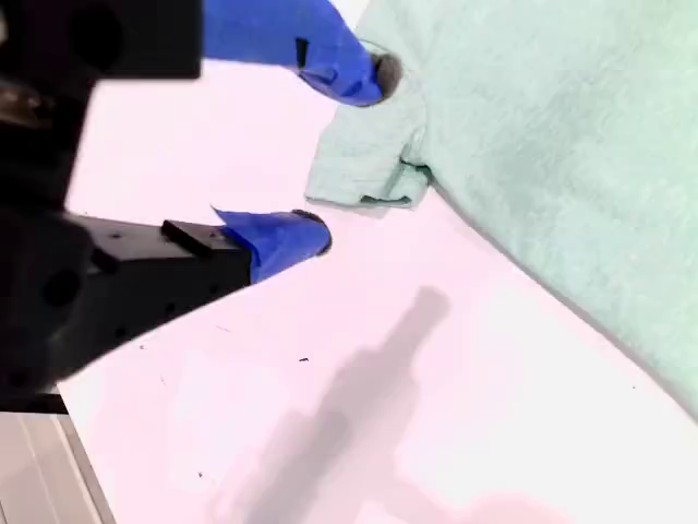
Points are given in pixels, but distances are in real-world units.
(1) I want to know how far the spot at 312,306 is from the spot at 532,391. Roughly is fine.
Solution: I get 10 centimeters.
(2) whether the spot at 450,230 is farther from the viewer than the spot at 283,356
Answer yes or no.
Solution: No.
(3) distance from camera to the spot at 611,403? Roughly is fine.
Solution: 15 centimeters from the camera.
